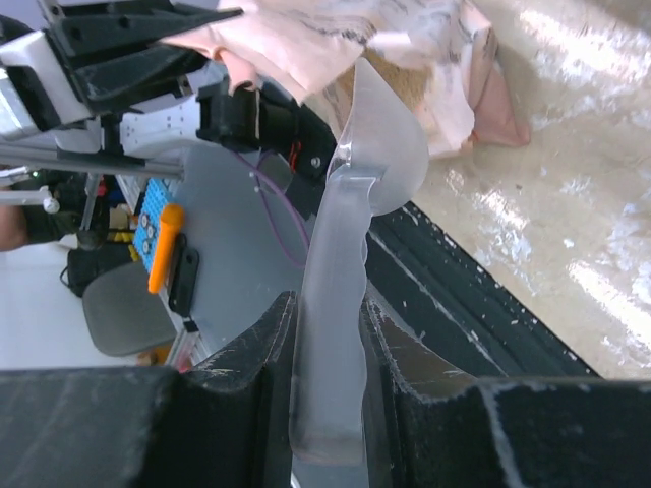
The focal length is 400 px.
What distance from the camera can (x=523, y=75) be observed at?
1.242 feet

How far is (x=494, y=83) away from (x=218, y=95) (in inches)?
12.61

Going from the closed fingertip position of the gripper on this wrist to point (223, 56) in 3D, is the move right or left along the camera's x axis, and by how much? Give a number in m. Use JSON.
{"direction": "left", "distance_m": 0.074}

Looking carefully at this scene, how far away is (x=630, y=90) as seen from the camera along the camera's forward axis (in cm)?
32.3

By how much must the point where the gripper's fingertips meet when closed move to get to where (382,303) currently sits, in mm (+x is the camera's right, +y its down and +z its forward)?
(63, 48, 348)

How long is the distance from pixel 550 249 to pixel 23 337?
2554 mm

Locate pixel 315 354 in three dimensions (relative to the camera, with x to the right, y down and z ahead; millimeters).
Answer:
(-6, 33, 126)

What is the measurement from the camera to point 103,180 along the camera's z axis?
4.513ft

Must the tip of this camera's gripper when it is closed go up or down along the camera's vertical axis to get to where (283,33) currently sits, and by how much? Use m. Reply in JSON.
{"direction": "up", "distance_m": 0.158}

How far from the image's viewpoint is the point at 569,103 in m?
0.354

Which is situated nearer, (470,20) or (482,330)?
(470,20)

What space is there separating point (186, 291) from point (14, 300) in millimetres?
2019

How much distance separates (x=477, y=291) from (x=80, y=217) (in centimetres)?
148.7

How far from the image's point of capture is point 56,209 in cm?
136.0

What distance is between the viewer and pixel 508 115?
0.375 meters

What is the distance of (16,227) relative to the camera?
1.400 meters

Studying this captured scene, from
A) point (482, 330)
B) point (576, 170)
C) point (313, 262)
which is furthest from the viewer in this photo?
point (482, 330)

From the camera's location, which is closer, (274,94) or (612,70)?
(612,70)

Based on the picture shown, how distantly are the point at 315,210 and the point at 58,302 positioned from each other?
2.387m

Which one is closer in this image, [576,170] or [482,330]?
[576,170]

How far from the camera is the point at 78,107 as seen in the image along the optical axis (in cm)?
28.3

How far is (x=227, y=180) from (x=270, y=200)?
13.3 centimetres

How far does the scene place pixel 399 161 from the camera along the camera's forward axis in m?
0.185

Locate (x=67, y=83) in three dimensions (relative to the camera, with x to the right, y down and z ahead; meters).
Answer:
(-0.185, -0.116, 0.275)

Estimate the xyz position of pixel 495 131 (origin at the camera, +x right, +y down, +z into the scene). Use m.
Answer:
(0.154, -0.113, 0.378)

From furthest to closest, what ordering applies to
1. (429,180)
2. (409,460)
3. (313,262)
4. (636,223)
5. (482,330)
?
(429,180) → (482,330) → (636,223) → (313,262) → (409,460)

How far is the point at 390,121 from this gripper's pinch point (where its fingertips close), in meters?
0.089
